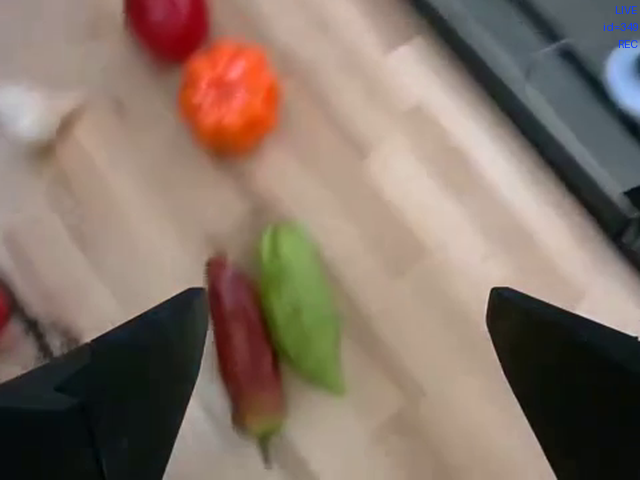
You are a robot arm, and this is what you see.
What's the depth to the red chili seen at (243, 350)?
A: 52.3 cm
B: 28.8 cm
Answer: B: 28.8 cm
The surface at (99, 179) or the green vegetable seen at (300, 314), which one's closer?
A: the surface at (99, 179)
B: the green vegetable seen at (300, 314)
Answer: B: the green vegetable seen at (300, 314)
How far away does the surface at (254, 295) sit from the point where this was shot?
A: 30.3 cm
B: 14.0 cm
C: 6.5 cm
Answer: A: 30.3 cm
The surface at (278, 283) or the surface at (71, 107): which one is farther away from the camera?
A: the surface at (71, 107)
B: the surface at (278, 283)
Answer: A: the surface at (71, 107)
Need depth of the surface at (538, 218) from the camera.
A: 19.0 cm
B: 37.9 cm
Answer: B: 37.9 cm
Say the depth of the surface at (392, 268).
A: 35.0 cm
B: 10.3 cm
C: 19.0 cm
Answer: A: 35.0 cm
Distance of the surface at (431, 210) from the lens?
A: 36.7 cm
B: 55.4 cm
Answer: A: 36.7 cm
